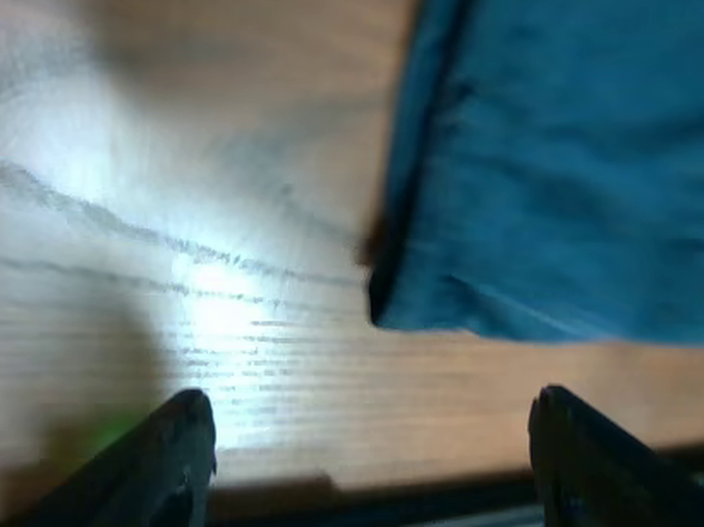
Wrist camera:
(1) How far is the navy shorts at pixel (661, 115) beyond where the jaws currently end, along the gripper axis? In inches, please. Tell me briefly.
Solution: Roughly 6.0 inches ahead of the tips.
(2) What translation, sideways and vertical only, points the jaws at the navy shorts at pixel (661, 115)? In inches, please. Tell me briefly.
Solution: 4.7 inches right and 0.4 inches up, roughly.
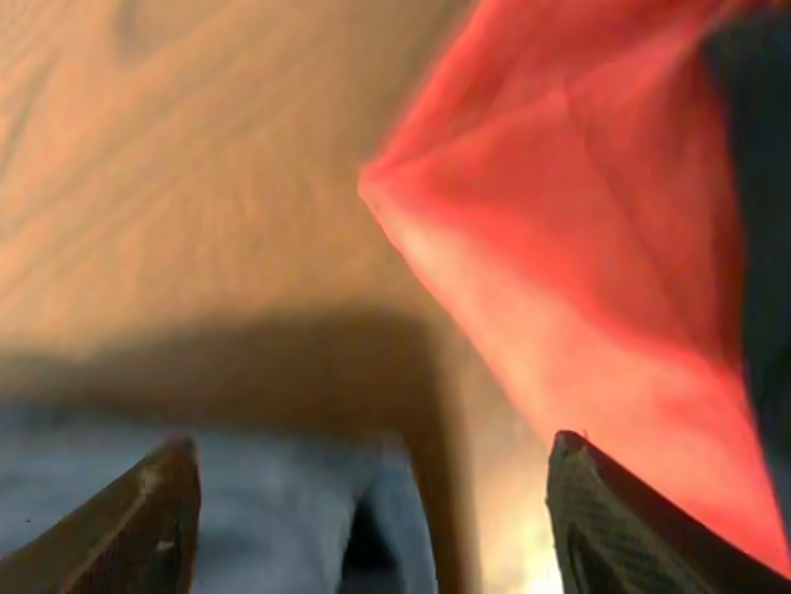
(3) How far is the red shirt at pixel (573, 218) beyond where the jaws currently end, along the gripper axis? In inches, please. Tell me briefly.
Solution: Roughly 2.1 inches ahead of the tips.
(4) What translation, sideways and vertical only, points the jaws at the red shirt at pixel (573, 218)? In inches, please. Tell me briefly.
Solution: 1.8 inches right and 1.0 inches up, roughly.
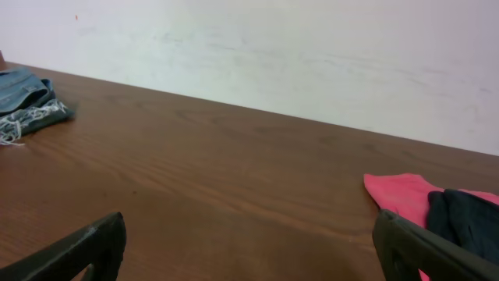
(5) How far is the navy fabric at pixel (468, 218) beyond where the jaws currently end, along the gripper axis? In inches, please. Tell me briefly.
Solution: Roughly 6.3 inches ahead of the tips.
